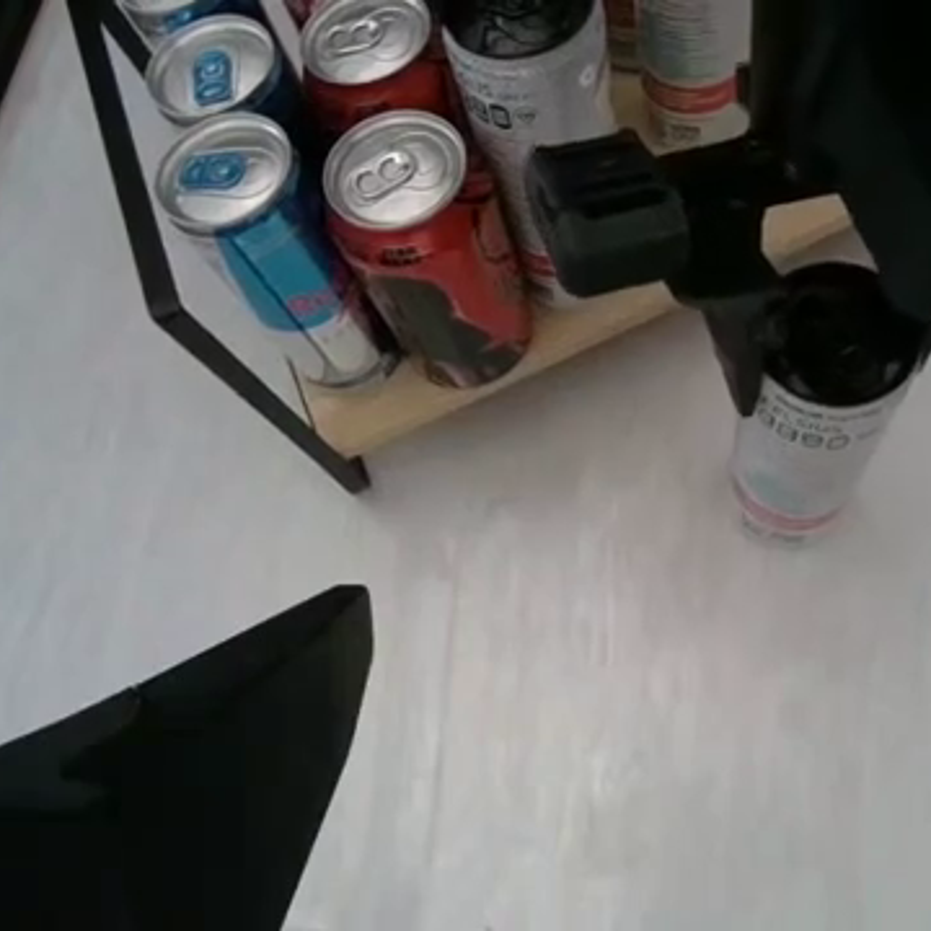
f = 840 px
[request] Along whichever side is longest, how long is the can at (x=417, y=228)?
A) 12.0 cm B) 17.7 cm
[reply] A
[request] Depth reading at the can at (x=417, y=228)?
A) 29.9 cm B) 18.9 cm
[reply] A
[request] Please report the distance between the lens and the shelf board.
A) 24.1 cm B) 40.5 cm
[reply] B
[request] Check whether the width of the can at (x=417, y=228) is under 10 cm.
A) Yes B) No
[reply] A
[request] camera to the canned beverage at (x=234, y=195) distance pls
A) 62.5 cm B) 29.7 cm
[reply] B
